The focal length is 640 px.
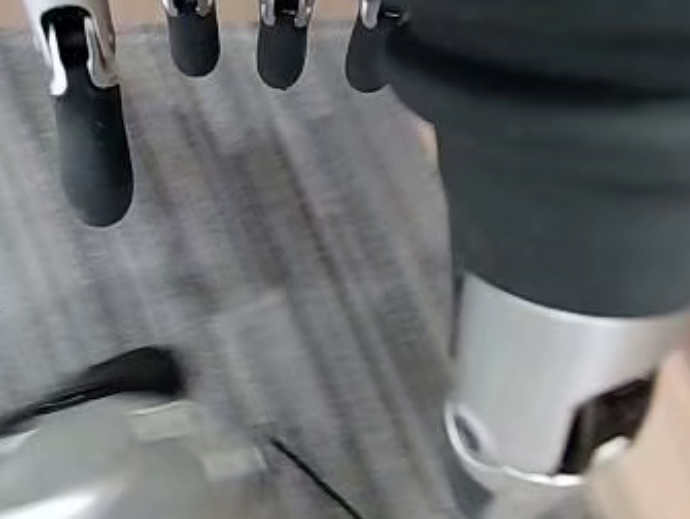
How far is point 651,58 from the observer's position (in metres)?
0.057

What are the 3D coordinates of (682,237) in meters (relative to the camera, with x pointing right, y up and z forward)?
(0.031, 0.002, 0.067)

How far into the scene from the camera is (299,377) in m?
0.553

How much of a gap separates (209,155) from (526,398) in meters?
0.503

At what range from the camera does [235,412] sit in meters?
0.532

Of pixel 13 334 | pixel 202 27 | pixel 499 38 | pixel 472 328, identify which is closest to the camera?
pixel 499 38

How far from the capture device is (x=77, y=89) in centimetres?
11.8

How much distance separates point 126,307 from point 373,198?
0.241 m

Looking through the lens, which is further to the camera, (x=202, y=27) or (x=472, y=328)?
(x=202, y=27)

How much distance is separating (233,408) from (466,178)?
491 mm

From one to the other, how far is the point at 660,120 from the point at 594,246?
0.014 meters

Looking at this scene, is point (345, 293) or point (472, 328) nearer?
point (472, 328)

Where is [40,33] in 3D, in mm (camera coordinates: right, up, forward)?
(-59, 44, 115)

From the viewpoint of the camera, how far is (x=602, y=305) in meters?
0.073

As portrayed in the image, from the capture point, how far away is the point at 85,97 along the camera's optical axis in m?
0.119

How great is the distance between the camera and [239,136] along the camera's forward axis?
1.854 feet

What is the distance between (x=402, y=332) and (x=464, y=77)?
53.1 centimetres

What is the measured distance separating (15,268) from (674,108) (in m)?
0.528

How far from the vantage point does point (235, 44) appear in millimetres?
573

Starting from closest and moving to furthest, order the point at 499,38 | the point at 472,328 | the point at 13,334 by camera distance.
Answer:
the point at 499,38 → the point at 472,328 → the point at 13,334

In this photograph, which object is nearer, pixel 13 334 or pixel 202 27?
pixel 202 27

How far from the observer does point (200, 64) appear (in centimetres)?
19.4

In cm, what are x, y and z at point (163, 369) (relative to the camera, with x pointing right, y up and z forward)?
(-15.0, -9.1, 52.0)
